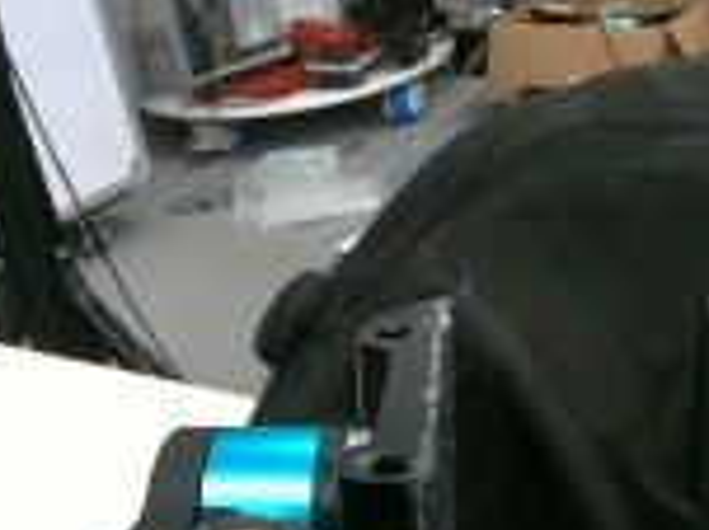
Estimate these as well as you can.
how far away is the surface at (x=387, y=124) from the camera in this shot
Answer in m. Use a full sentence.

The distance from the camera to the surface at (x=387, y=124) is 3.015 m.

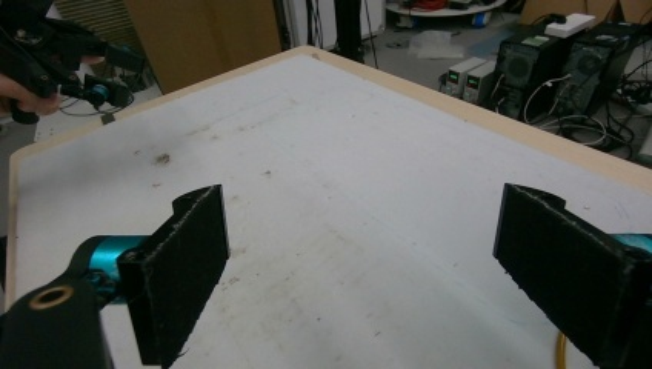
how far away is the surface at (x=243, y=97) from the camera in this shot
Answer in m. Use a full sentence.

The distance from the camera to the surface at (x=243, y=97) is 0.563 m.

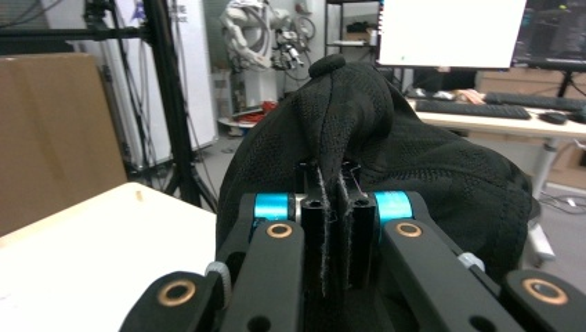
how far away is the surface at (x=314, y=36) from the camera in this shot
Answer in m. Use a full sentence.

The distance from the camera to the surface at (x=314, y=36) is 3.355 m.

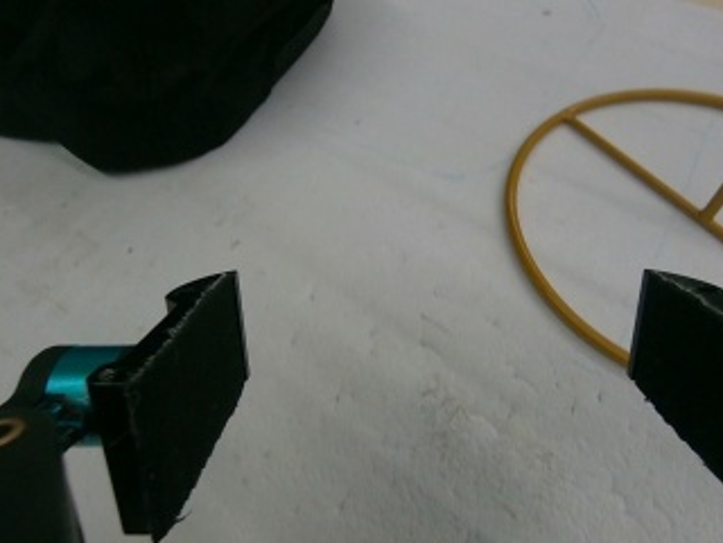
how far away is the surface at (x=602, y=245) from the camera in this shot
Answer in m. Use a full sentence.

The distance from the camera to the surface at (x=602, y=245) is 0.192 m.

